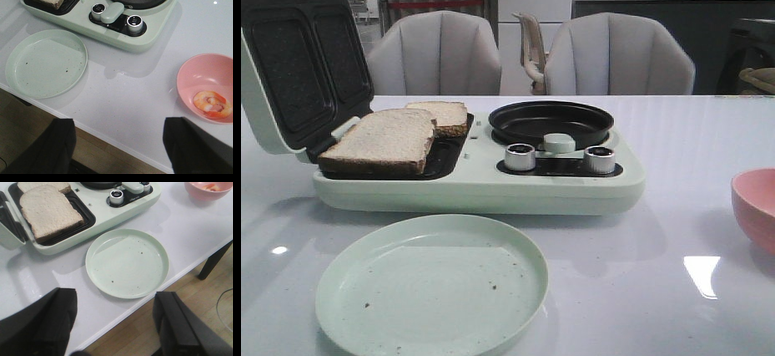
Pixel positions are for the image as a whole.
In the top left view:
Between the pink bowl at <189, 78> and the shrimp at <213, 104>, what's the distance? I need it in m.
The straight-line distance between the pink bowl at <189, 78> and the shrimp at <213, 104> is 0.064 m.
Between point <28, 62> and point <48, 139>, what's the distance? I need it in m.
The straight-line distance between point <28, 62> and point <48, 139> is 0.388 m.
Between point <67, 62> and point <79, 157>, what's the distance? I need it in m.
The straight-line distance between point <67, 62> and point <79, 157> is 0.791 m.
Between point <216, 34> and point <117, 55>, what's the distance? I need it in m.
The straight-line distance between point <216, 34> and point <117, 55> is 0.241 m.
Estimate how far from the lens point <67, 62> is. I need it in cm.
From where the picture was taken, point <67, 62> is about 41.6 cm away.
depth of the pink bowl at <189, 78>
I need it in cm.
The distance from the camera to the pink bowl at <189, 78> is 35.5 cm.
